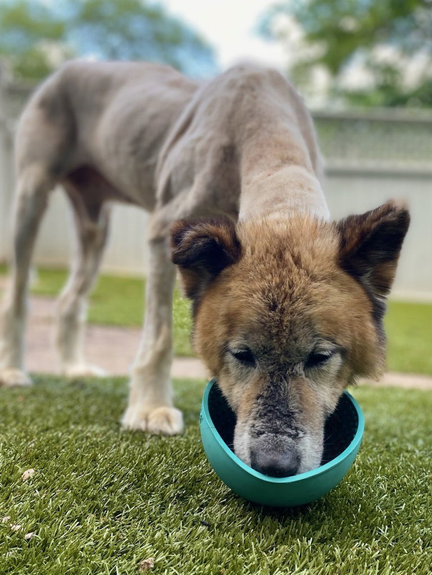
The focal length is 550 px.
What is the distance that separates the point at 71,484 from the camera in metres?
2.06

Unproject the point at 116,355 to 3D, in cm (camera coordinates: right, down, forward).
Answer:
(-112, 77, 621)

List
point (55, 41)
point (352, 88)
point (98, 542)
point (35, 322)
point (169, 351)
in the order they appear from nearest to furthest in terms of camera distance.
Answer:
point (98, 542), point (169, 351), point (35, 322), point (352, 88), point (55, 41)

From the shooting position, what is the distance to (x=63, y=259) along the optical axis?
13.3 m

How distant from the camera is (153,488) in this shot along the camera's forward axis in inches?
83.3

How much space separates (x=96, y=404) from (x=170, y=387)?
0.60 meters

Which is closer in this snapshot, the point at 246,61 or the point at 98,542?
the point at 98,542

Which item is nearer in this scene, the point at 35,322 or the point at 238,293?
the point at 238,293

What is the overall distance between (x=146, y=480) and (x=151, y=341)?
1.10m

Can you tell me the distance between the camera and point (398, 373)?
5824 millimetres

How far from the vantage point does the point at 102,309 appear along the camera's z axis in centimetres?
845

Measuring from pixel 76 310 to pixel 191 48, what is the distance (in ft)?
122

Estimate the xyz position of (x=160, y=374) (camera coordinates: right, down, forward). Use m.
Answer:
(-0.32, 0.50, 3.14)

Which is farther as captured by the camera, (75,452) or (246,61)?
(246,61)

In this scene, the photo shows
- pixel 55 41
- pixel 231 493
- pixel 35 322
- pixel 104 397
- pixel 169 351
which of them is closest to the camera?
pixel 231 493

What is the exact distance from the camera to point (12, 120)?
1231 cm

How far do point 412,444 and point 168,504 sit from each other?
60.3 inches

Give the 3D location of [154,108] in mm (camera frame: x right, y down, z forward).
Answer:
(-408, -1194, 3672)

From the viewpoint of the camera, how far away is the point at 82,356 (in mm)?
4977

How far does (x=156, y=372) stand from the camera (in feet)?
10.3

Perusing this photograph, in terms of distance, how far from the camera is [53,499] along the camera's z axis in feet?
6.33

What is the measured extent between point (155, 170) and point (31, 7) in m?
37.6

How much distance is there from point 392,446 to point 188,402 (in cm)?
141
